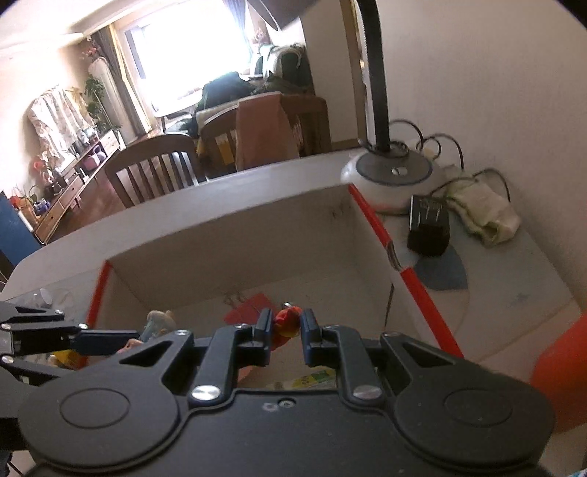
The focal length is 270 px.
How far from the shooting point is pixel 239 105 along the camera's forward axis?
82.9 centimetres

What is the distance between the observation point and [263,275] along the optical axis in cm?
31.6

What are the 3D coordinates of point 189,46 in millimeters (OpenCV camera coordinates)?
(-1597, -3322, 3312)

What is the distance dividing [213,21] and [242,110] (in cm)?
403.0

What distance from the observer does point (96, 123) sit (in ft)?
10.534

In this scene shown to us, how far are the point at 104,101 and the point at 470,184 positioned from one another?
4943mm

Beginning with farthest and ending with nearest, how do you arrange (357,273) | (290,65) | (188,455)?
(290,65)
(357,273)
(188,455)

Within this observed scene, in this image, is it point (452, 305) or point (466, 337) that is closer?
point (466, 337)

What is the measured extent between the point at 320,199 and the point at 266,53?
3.257 meters

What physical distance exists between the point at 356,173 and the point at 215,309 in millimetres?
288

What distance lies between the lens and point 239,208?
45.8 centimetres

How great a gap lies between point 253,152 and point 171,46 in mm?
4179

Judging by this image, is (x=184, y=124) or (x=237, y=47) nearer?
(x=184, y=124)

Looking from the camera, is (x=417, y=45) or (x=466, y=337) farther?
(x=417, y=45)

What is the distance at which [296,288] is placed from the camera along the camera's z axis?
0.312m

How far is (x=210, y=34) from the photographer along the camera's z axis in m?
3.254

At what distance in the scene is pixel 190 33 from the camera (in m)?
3.157

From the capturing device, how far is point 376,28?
0.864ft

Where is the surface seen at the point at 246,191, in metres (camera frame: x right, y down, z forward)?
(-0.075, -0.107, 0.488)

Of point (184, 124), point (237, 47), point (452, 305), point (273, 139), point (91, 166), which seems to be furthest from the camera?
point (237, 47)

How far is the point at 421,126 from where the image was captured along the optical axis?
601mm

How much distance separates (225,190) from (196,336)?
30.6 centimetres

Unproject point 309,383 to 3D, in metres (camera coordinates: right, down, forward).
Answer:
(0.017, 0.102, 0.193)
